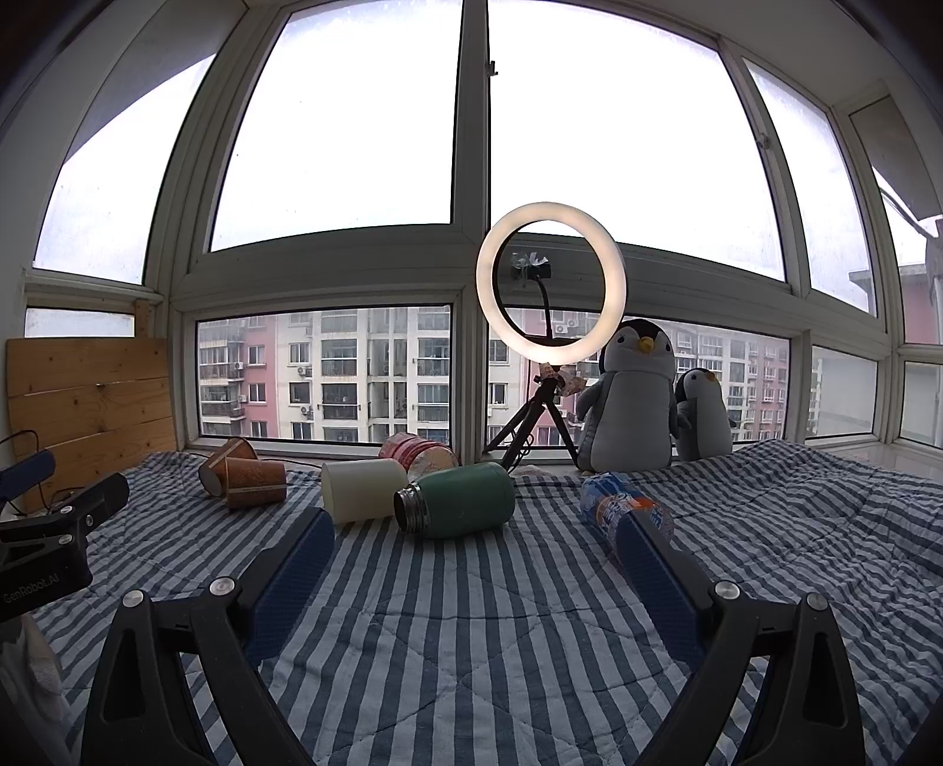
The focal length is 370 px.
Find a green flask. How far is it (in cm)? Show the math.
Position in the image: (470, 498)
Edge pixels: (447, 469), (461, 534)
Span in pixels = √((461 - 447)² + (534 - 469)²) = 66 px
True span ≈ 7.3 cm
Distance = focal length · true span / span in pixels = 370 · 7.3 / 66 = 40.9 cm
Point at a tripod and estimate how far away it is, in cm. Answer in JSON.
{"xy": [531, 410], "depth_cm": 59.7}
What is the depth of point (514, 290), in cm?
60.9
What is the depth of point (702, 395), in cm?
62.7
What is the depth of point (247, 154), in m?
0.604
